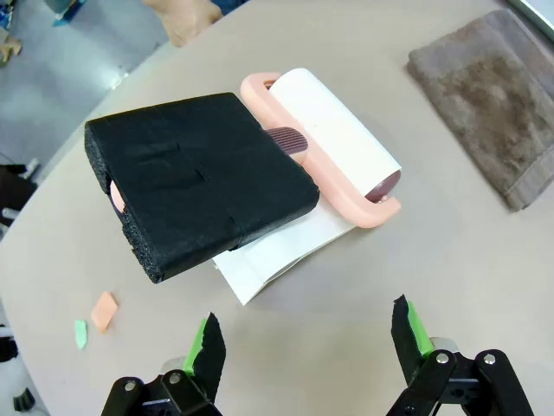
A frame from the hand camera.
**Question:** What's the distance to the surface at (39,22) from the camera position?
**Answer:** About 780 millimeters.

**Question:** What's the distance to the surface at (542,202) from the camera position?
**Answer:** About 206 millimeters.

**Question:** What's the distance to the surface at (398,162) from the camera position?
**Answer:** About 238 millimeters.

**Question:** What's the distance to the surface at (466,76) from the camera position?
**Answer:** About 225 millimeters.

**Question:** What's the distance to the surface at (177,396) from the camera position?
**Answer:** About 77 millimeters.

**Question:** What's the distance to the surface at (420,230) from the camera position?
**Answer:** About 227 millimeters.

